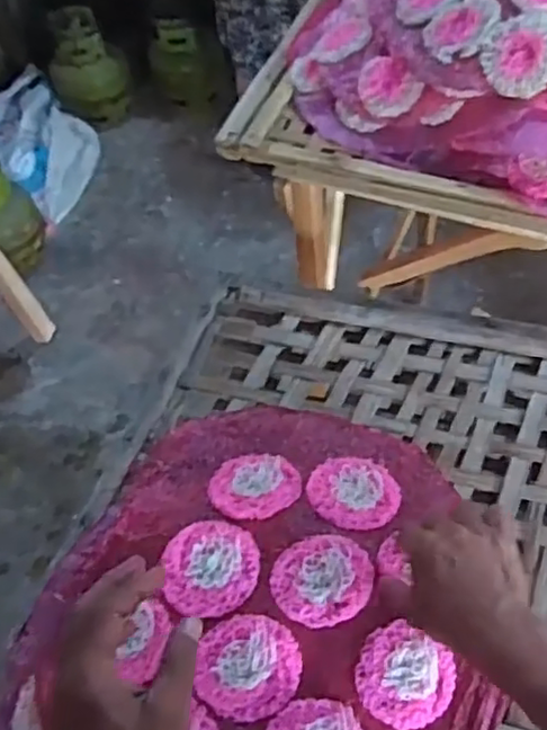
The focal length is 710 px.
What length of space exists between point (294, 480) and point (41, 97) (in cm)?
222.5

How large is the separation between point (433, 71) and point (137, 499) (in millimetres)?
535

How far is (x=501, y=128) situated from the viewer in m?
0.762

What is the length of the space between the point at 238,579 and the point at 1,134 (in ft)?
7.057

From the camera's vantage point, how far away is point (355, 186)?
0.827 m

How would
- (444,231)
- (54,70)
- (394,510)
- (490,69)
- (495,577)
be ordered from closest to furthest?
(495,577)
(394,510)
(490,69)
(444,231)
(54,70)

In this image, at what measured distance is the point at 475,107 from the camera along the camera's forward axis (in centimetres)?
77.7

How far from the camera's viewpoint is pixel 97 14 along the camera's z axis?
2.435 m

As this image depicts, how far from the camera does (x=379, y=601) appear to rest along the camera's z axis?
1.732 feet

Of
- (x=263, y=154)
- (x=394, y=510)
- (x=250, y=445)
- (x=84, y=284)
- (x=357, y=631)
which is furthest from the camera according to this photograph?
(x=84, y=284)

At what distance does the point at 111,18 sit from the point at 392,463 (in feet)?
7.117

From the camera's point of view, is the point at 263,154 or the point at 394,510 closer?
the point at 394,510

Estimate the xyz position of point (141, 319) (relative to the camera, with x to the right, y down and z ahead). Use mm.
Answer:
(-316, -98, 1876)

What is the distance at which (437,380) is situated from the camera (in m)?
0.700

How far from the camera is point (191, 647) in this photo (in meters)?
0.423

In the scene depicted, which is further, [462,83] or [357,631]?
[462,83]

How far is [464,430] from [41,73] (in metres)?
2.306

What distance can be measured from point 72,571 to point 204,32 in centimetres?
202.3

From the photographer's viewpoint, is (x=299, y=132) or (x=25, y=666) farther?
(x=299, y=132)

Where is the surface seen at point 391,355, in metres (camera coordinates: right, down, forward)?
(0.124, -0.007, 0.725)

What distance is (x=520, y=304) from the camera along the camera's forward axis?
188.5cm

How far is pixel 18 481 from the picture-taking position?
166.0 cm

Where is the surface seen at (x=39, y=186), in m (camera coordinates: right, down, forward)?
(-0.683, -0.514, 2.390)
